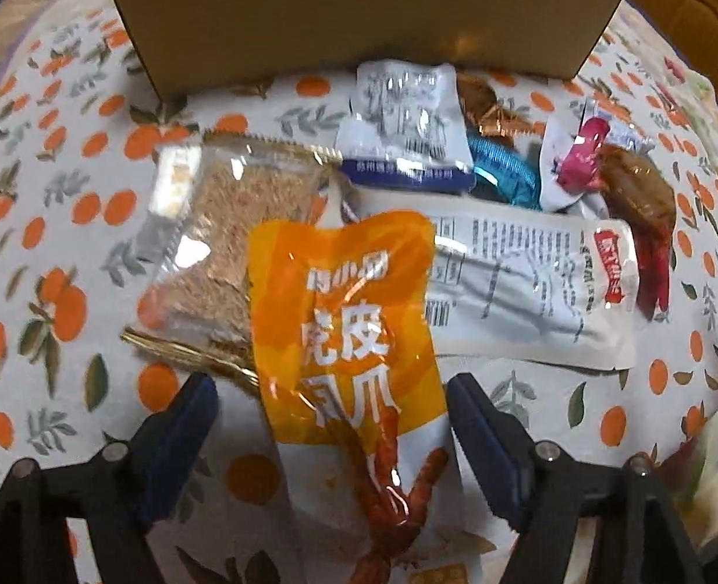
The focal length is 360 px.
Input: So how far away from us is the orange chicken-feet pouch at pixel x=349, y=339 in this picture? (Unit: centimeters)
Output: 11.5 cm.
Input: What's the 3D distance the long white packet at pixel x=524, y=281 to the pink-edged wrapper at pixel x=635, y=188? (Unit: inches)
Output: 3.8 in.
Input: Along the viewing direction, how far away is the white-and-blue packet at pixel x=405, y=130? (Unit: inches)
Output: 6.3 in.
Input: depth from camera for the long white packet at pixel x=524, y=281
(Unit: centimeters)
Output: 13.7 cm.
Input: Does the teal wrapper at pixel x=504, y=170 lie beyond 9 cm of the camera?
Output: Yep.
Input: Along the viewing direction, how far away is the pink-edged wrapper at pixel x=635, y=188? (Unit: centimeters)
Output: 14.4 cm.
